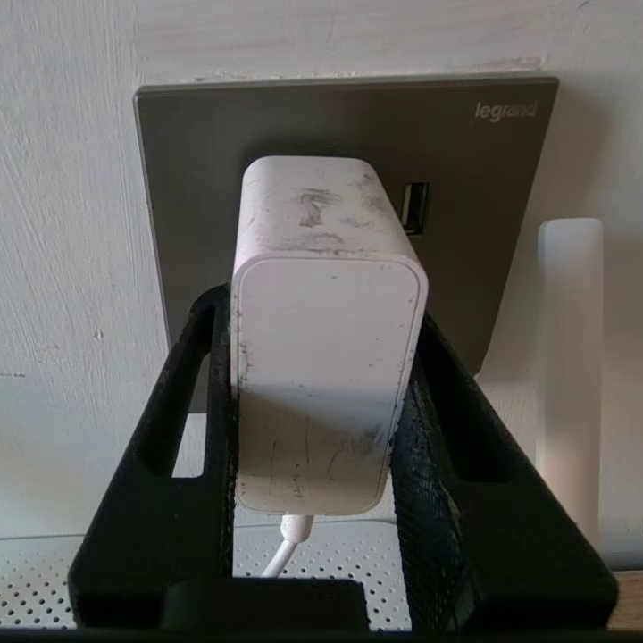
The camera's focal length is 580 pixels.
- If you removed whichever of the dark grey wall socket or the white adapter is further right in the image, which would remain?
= the dark grey wall socket
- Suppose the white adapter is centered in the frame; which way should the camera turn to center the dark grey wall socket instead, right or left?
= left
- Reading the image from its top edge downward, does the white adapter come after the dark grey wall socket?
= yes
